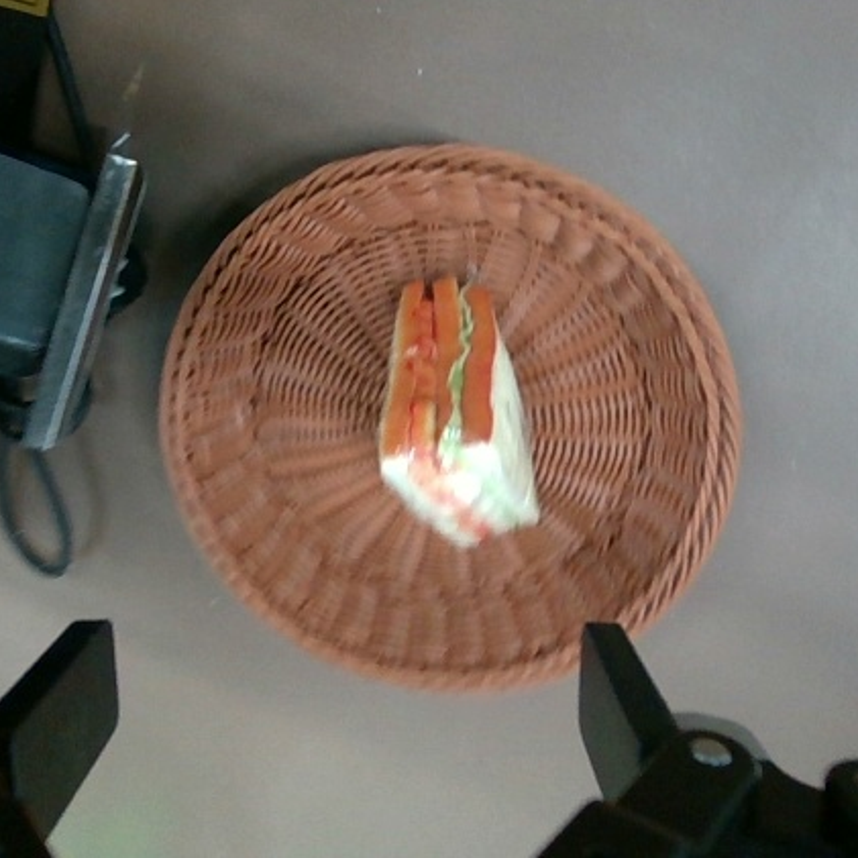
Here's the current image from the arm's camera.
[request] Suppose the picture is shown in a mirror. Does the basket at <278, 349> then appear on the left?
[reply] No
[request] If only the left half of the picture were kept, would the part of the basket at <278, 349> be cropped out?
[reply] No
